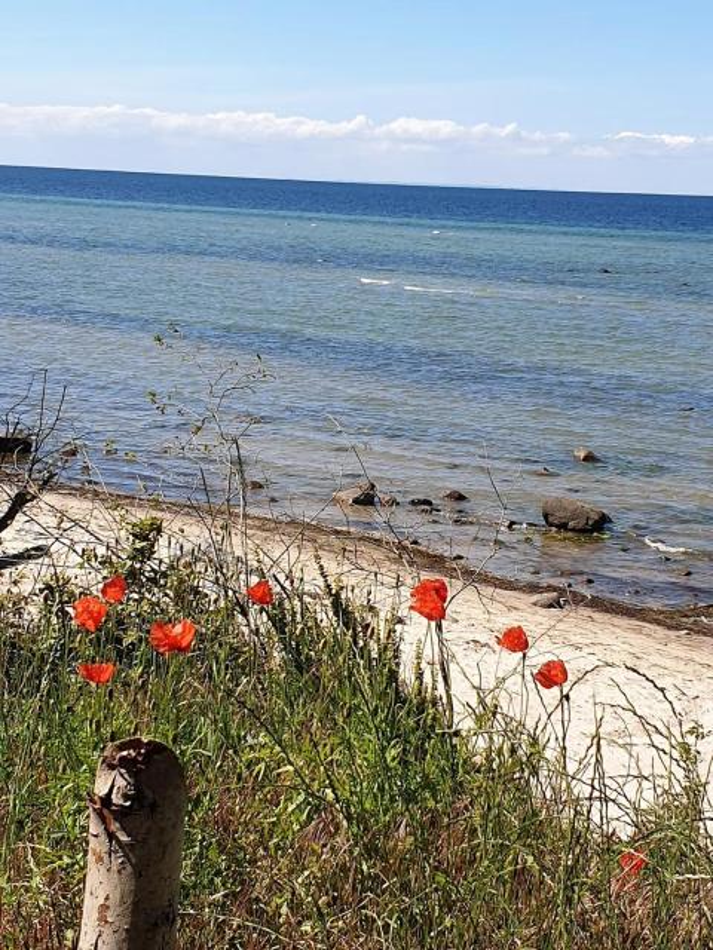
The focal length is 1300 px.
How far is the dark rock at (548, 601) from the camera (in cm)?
1258.6
